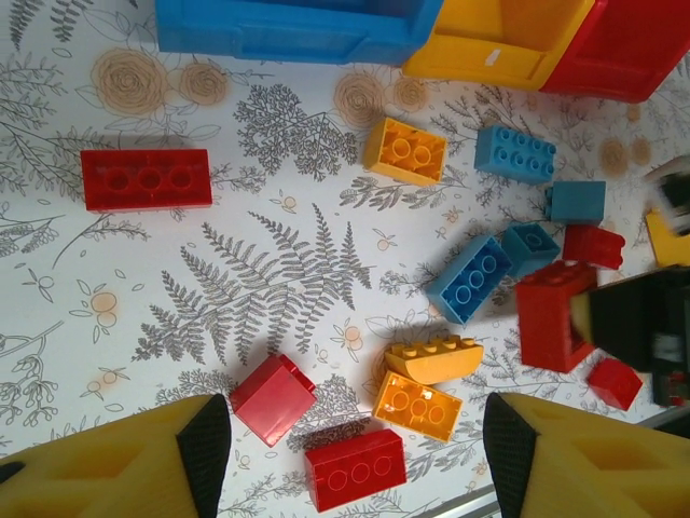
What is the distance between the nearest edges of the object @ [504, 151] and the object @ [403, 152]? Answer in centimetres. 4.6
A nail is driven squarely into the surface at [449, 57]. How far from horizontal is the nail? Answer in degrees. 44
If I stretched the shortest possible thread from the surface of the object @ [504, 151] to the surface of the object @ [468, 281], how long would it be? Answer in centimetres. 5.3
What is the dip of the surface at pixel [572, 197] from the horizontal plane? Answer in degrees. 49
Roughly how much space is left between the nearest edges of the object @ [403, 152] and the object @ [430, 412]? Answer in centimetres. 12.7
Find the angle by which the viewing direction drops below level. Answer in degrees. 69
